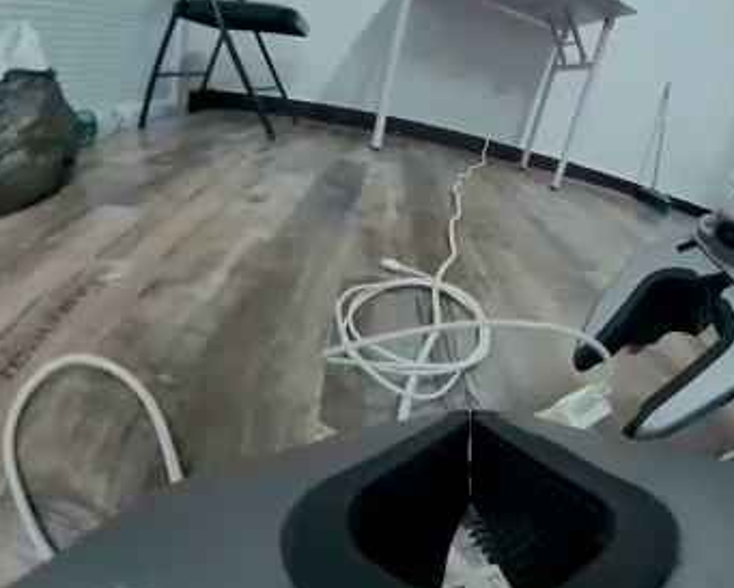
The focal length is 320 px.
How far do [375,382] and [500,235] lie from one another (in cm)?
43.7

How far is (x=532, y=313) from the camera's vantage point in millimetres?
374

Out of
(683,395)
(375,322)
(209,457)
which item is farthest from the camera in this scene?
(375,322)

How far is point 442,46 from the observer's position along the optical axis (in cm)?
123.7

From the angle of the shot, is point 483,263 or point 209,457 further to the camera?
point 483,263

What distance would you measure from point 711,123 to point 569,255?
2.216 metres

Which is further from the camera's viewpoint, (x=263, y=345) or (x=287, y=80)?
(x=287, y=80)

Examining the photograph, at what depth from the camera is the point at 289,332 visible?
31.3 centimetres

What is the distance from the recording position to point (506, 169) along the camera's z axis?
129.3 centimetres

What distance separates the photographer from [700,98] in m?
1.106

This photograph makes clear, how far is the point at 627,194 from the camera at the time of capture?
5.051ft

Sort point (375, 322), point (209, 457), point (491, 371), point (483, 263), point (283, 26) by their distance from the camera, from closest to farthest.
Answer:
point (209, 457) < point (491, 371) < point (375, 322) < point (483, 263) < point (283, 26)

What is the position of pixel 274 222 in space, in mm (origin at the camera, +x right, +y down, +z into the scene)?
(-143, -105, 501)

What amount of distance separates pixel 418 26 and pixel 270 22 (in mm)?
752

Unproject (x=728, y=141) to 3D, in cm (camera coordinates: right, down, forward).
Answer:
(251.5, -106.7, 121.6)

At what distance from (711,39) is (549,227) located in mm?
2132

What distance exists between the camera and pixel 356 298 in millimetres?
367

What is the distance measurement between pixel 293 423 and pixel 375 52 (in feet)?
5.220

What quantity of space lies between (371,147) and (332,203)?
638mm

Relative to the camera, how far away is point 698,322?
0.148 m

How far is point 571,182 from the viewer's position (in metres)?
1.408

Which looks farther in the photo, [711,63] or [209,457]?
[711,63]

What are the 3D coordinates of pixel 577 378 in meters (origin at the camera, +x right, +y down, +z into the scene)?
(0.210, 0.094, 0.284)
